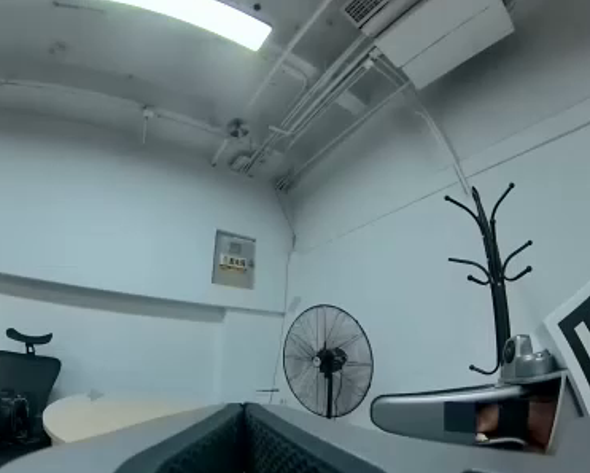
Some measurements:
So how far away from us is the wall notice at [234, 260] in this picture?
About 265 centimetres from the camera.
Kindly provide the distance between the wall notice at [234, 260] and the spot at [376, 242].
It comes to 149 centimetres.
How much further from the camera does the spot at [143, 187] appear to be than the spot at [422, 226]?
by 36 centimetres
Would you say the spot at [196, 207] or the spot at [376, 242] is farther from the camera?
Probably the spot at [196, 207].
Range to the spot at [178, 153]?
The camera is 275 centimetres from the spot at [178, 153].
